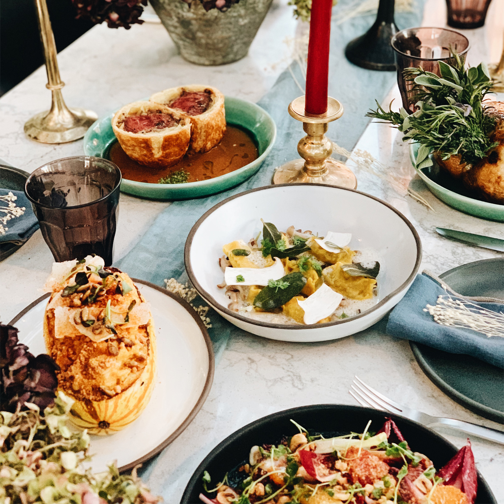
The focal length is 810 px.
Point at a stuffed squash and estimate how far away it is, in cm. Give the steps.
Position in the image: (100, 343)
Edges: (83, 260), (118, 429)
Size in the image = sqrt((118 - 83)**2 + (429 - 260)**2) = 173 px
Real size ~ 14.7 cm
Depth = focal length * real size / size in the image = 810 * 14.7 / 173 = 68.8 cm
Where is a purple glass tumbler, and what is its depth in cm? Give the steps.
Position in the image: (76, 206)
Edges: (67, 158), (85, 255)
Size in the image = sqrt((85 - 67)**2 + (255 - 158)**2) = 99 px
Real size ~ 10.3 cm
Depth = focal length * real size / size in the image = 810 * 10.3 / 99 = 84.3 cm
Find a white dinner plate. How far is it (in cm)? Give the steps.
Position in the image: (167, 387)
Edges: (133, 278), (166, 445)
Size in the image = sqrt((166 - 133)**2 + (445 - 278)**2) = 170 px
Real size ~ 15.6 cm
Depth = focal length * real size / size in the image = 810 * 15.6 / 170 = 74.3 cm
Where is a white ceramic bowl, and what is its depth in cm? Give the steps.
Position in the image: (313, 218)
Edges: (186, 244), (420, 250)
Size in the image = sqrt((420 - 186)**2 + (250 - 244)**2) = 234 px
Real size ~ 25.2 cm
Depth = focal length * real size / size in the image = 810 * 25.2 / 234 = 87.2 cm
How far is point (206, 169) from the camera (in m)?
1.04
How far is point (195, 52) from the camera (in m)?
1.32
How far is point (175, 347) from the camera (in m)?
0.77
